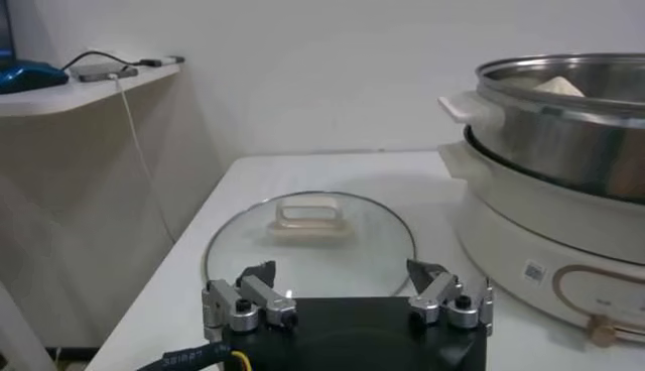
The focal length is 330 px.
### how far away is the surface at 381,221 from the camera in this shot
49.7 cm or so.

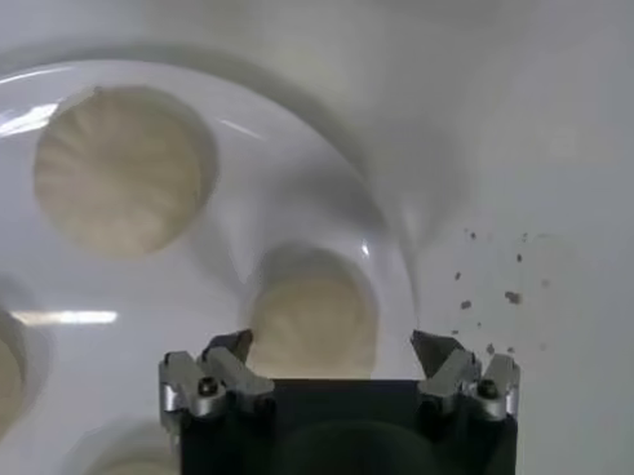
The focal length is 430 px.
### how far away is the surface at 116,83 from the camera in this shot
21.4 cm or so.

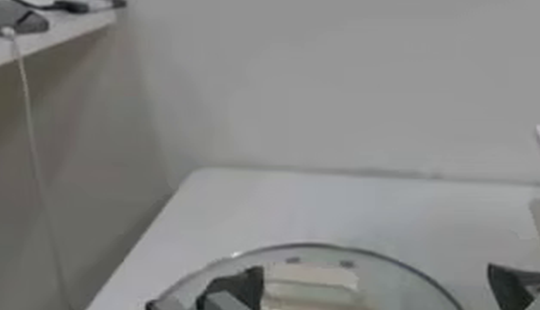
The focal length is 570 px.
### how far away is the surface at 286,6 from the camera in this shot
71.0 cm or so.

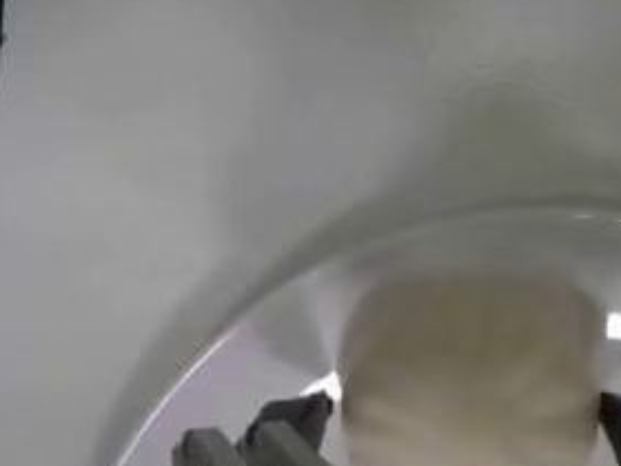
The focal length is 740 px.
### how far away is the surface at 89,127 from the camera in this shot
28.5 cm or so.

